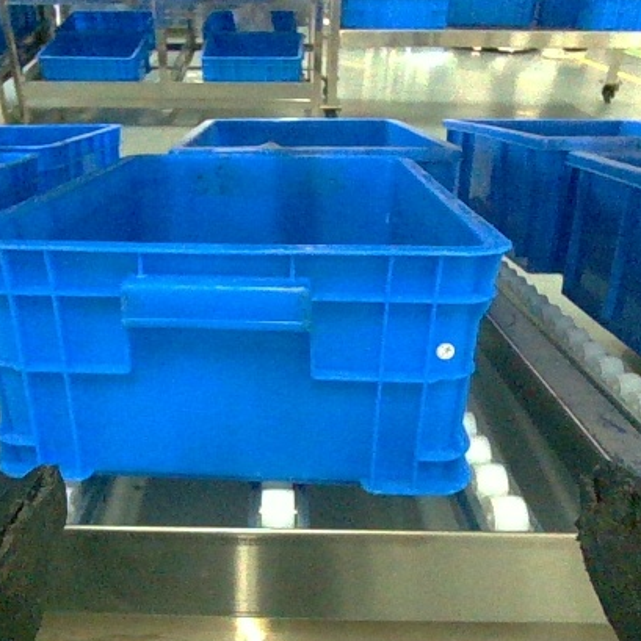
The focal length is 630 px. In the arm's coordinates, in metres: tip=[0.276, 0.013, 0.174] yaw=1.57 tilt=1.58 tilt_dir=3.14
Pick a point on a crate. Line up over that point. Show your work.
Crate: at (231, 318)
Going straight down, the gripper lands: below the image
Gap right in the image ≈ -0.026 m
Gap up in the image ≈ 0.226 m
Image right, in the arm's axes = (cos(yaw), sin(yaw)) = (cos(1.57), sin(1.57)) = (0.001, 1.000)
Image up, in the arm's axes = (-sin(yaw), cos(yaw)) = (-1.000, 0.001)
Move = gap right · image right + gap up · image up = -0.026 · (0.001, 1.000) + 0.226 · (-1.000, 0.001) = (-0.226, -0.026) m
New position = tip + move = (0.276, 0.013) + (-0.226, -0.026) = (0.050, -0.013) m
Distance to move = √((-0.226)² + (-0.026)²) = 0.227 m
Lined up before moving (within 0.02 m)? 0.227 ≥ 0.02, so no
